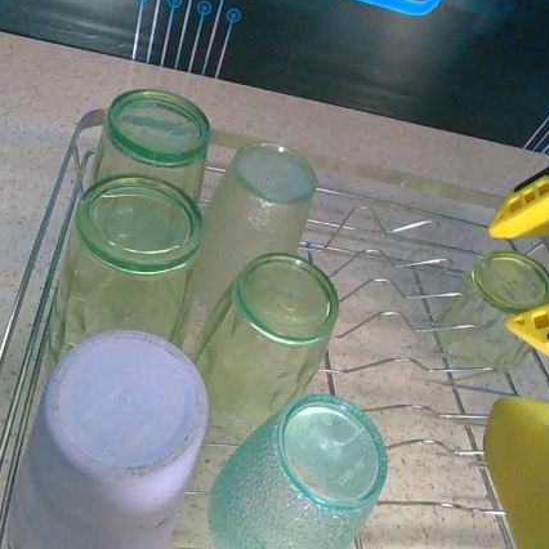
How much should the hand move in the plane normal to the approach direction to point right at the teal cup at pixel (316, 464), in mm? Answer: right by 37 mm, down by 112 mm
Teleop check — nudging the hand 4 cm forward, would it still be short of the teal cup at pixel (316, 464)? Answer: yes
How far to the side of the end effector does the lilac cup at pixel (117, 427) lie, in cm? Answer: left by 4.0 cm
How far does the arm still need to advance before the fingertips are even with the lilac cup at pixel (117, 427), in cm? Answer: approximately 5.7 cm
